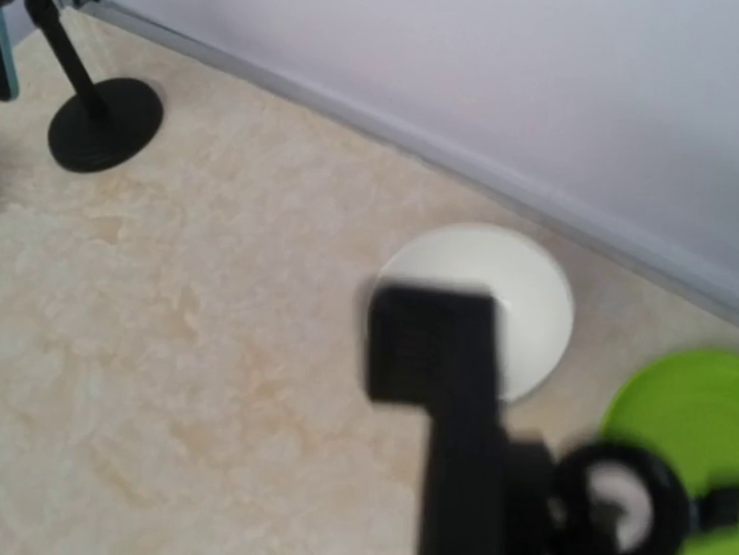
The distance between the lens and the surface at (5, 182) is 58cm.
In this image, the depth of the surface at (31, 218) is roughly 55cm.
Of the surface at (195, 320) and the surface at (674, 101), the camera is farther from the surface at (195, 320).
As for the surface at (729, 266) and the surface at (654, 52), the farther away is the surface at (729, 266).
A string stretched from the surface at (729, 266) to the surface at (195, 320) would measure 38cm.
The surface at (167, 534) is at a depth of 39cm.
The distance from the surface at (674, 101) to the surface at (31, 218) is 51cm.
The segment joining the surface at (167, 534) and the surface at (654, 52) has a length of 41cm.
